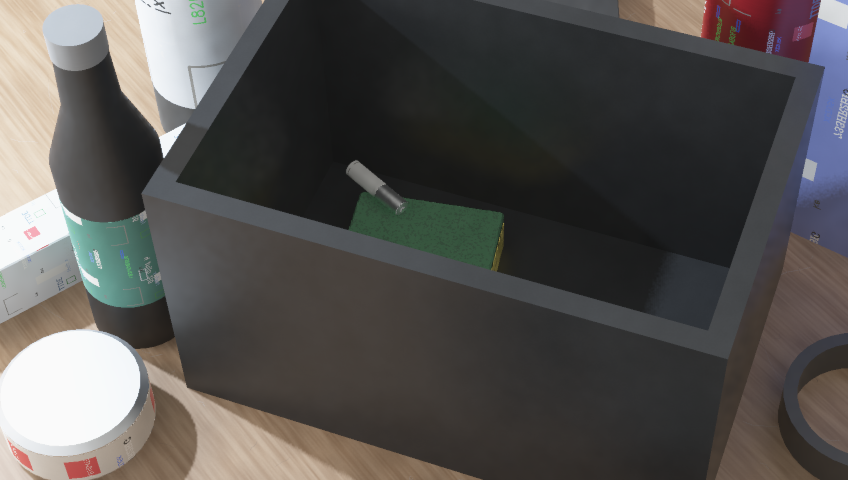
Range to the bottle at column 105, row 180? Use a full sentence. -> The z-distance from the camera to the bottle at column 105, row 180 is 908 millimeters.
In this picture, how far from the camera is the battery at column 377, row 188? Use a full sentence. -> Along the camera's viewing axis, the battery at column 377, row 188 is 1035 millimeters out.
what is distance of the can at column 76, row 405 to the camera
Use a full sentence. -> Looking through the camera, the can at column 76, row 405 is about 952 millimeters away.
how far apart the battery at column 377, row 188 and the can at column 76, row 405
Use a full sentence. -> distance from the battery at column 377, row 188 to the can at column 76, row 405 is roughly 219 millimeters
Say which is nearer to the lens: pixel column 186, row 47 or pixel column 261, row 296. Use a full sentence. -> Of pixel column 186, row 47 and pixel column 261, row 296, the lower depth value goes to pixel column 261, row 296.
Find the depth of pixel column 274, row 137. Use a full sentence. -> Relative to the camera, pixel column 274, row 137 sits at a depth of 991 millimeters.
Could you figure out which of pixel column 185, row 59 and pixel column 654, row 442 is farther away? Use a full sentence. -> Of the pair pixel column 185, row 59 and pixel column 654, row 442, the one farther out is pixel column 185, row 59.
